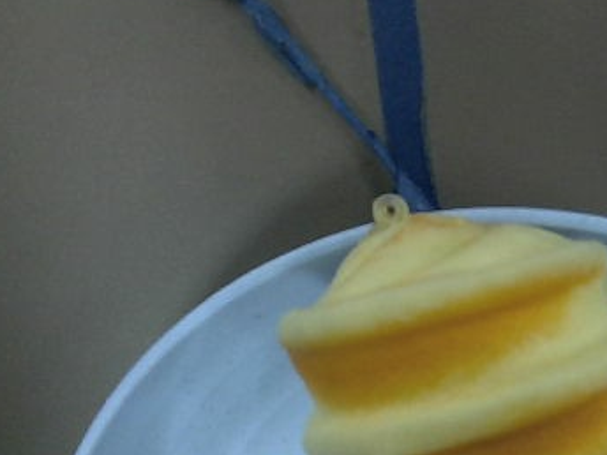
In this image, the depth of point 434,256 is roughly 13.1 centimeters.
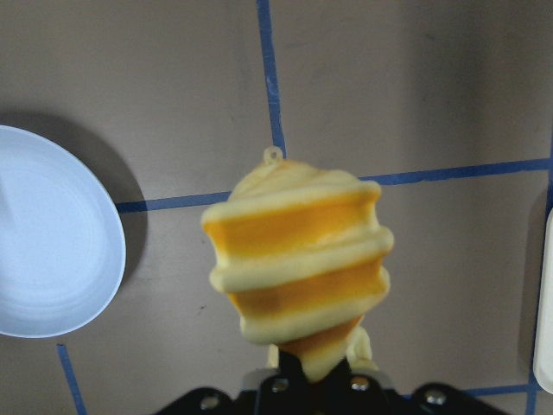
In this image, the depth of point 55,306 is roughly 38.9 centimeters.
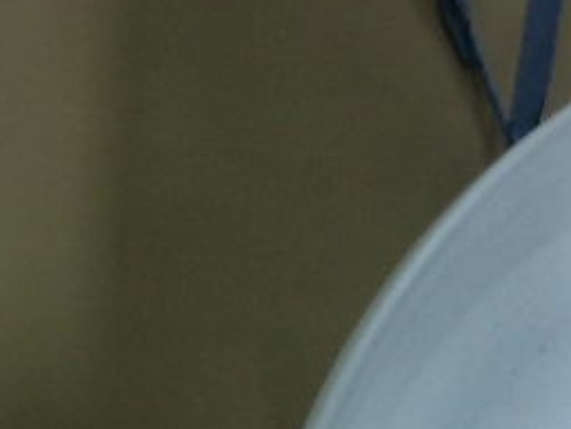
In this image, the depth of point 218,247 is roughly 20.3 centimeters.
